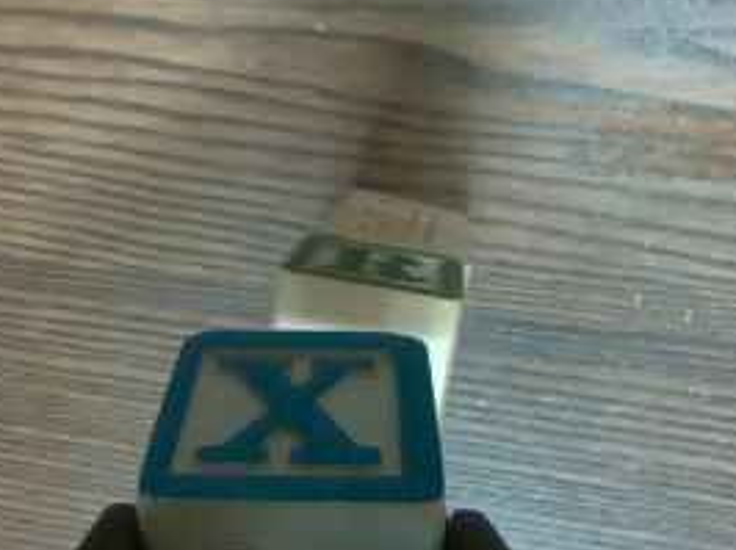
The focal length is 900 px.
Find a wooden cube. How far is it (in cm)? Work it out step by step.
Location: (294, 476)
Endpoints: (142, 527), (444, 527)
Span in pixels = 444 - 142 = 302 px
True span: about 2.8 cm
Depth = focal length * true span / span in pixels = 900 * 2.8 / 302 = 8.3 cm
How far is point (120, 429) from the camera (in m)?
0.255
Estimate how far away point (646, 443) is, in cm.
23.1
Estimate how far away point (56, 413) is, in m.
0.257
